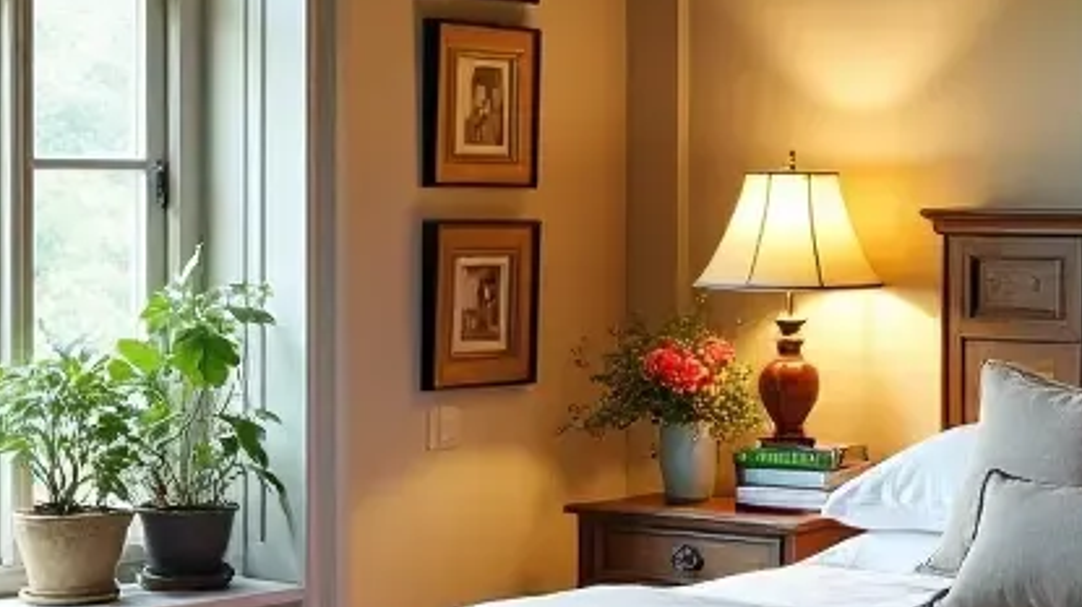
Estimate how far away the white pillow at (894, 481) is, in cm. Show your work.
Edge pixels: (823, 511), (976, 434)
True size ≈ 31.5 cm
Size in pixels = √((976 - 823)² + (511 - 434)²) = 171 px
Focal length ≈ 2700 px
Depth = focal length · true size / size in pixels = 2700 · 31.5 / 171 = 497.4 cm
